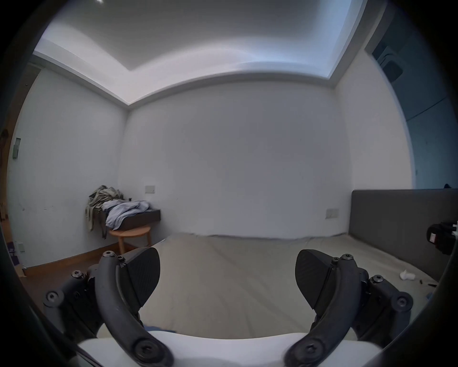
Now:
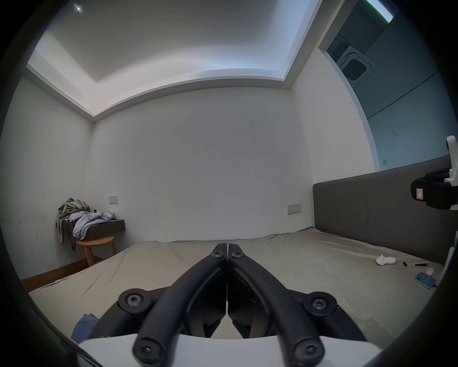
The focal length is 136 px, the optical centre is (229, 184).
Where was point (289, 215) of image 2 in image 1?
[326, 219]
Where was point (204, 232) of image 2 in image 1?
[243, 228]
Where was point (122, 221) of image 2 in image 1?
[159, 210]
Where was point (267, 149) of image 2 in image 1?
[312, 150]
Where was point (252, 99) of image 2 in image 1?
[297, 96]
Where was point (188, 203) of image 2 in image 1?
[231, 198]
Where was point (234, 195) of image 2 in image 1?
[277, 194]
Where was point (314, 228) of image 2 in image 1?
[347, 234]
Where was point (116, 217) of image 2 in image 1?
[152, 206]
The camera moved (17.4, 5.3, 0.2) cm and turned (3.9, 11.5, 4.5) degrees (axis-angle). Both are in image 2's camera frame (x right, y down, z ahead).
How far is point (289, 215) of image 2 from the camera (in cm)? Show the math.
Match in image 1: (326, 219)
Lens distortion: too large to triangulate
Estimated depth ≈ 135.7 cm
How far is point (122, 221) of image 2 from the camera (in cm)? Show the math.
Match in image 1: (159, 210)
Lens distortion: too large to triangulate
Estimated depth ≈ 127.3 cm
